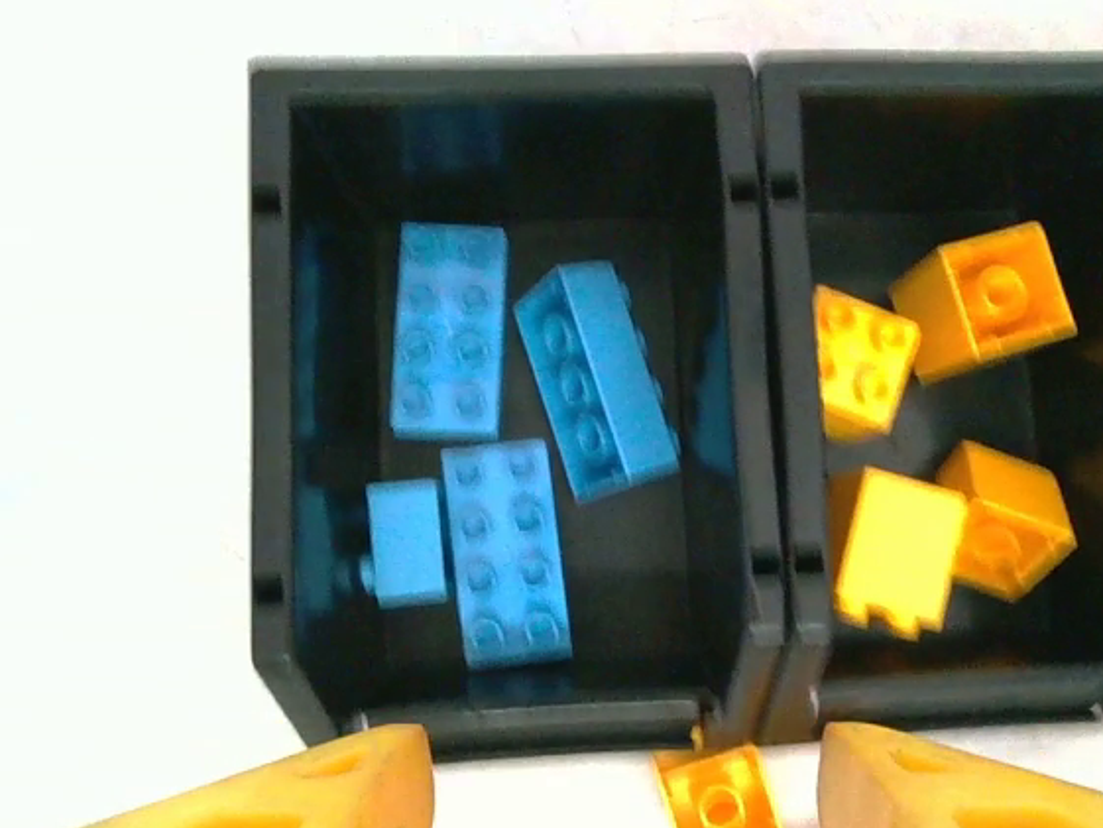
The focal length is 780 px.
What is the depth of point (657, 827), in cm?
24.9
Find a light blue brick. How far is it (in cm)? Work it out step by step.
Location: (453, 266)
Edge pixels: (443, 438), (454, 226)
Span in pixels = sqrt((454 - 443)**2 + (438 - 226)**2) = 212 px
True span ~ 6.6 cm
Distance from the camera = focal length * true span / span in pixels = 780 * 6.6 / 212 = 24.3 cm
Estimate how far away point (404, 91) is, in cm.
18.0
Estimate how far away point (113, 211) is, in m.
0.25
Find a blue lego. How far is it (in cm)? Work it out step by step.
Location: (582, 343)
Edge pixels: (558, 266), (631, 484)
Span in pixels = sqrt((631 - 558)**2 + (484 - 266)**2) = 230 px
True span ~ 6.6 cm
Distance from the camera = focal length * true span / span in pixels = 780 * 6.6 / 230 = 22.4 cm
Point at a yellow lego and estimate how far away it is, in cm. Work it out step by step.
Location: (986, 299)
Edge pixels: (959, 239), (998, 359)
Span in pixels = sqrt((998 - 959)**2 + (359 - 239)**2) = 126 px
True span ~ 3.6 cm
Distance from the camera = focal length * true span / span in pixels = 780 * 3.6 / 126 = 22.3 cm
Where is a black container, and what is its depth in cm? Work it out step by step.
Location: (622, 162)
Edge pixels: (513, 63), (519, 751)
Span in pixels = sqrt((519 - 513)**2 + (751 - 63)**2) = 688 px
True span ~ 17.9 cm
Distance from the camera = focal length * true span / span in pixels = 780 * 17.9 / 688 = 20.3 cm
